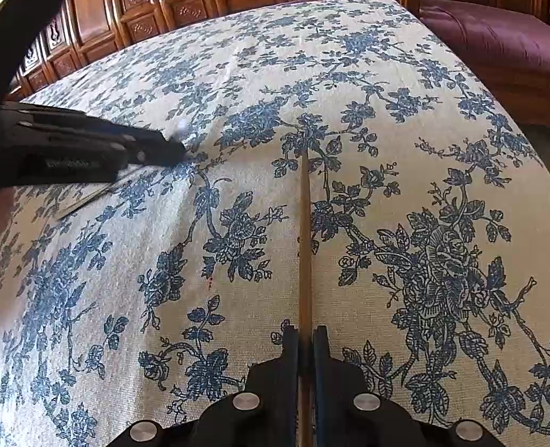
| the point at (133, 85) camera depth | 393 mm |
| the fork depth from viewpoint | no fork in view |
| the purple-cushioned bench at (514, 36) ↔ the point at (428, 212) distance | 769 mm |
| pixel of the brown wooden chopstick | (305, 238) |
| the point at (341, 444) distance from viewpoint | 63 mm |
